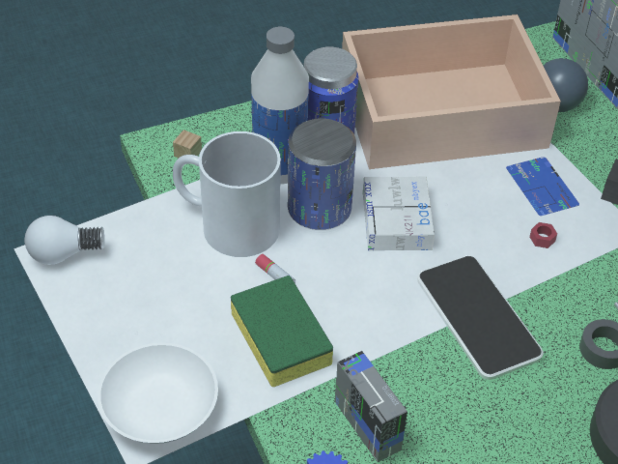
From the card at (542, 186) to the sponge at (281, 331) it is 0.39 m.
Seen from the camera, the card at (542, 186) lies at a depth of 1.36 m.
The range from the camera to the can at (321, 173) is 1.24 m.
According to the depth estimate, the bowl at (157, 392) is 1.15 m from the camera.
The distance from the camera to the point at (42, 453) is 1.98 m.
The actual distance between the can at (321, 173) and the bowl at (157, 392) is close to 0.29 m.
